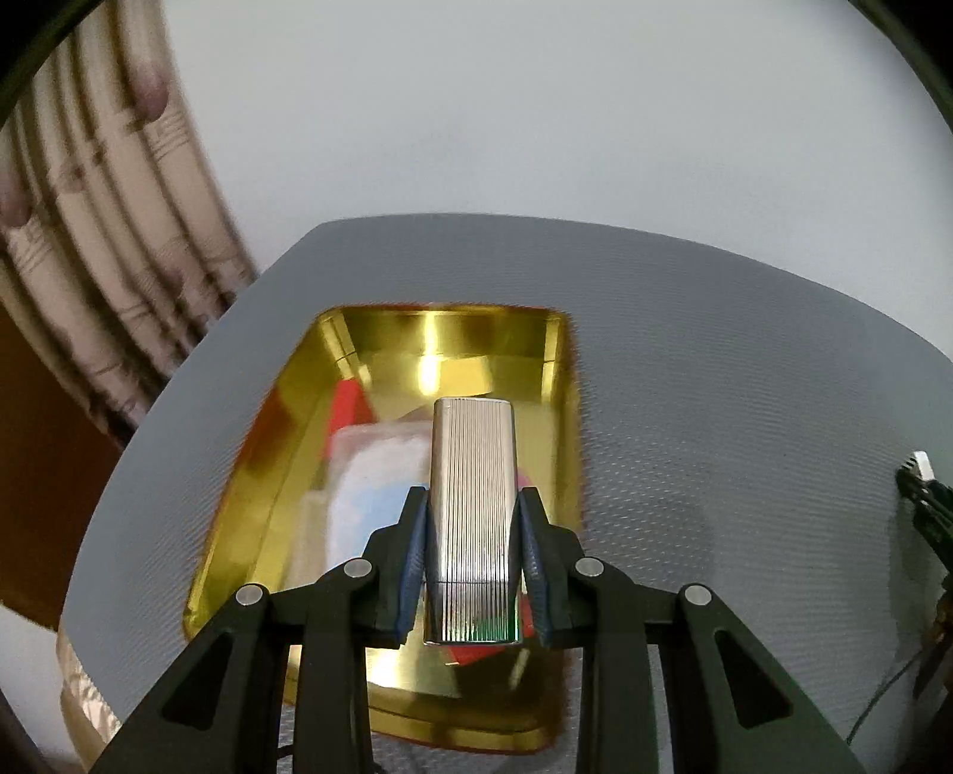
Question: Measure the straight-line distance from the ribbed silver metal case at pixel x=471, y=518 to the grey honeycomb mat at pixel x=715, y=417.
Answer: Roughly 0.191 metres.

Question: Could you check which is nearer to the camera, the ribbed silver metal case or the grey honeycomb mat?
Answer: I'd say the ribbed silver metal case.

Question: How far into the scene is the gold tin tray, counting from the camera?
Answer: Roughly 0.206 metres.

Question: Jaw opening for the ribbed silver metal case?
Answer: The ribbed silver metal case: about 0.027 metres.

